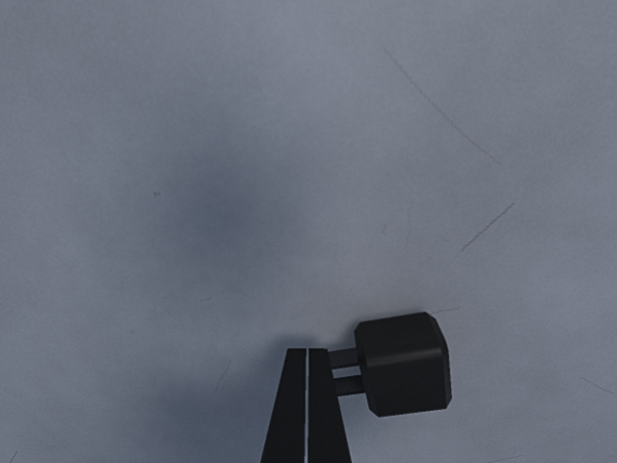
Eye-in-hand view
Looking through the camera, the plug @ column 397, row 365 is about 3.8 inches away.
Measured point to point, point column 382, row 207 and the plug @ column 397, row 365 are 1.8 inches apart.
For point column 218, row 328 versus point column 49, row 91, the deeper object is point column 218, row 328.
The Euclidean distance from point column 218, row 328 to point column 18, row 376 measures 3.3 inches.
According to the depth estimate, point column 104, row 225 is 4.0 inches from the camera.
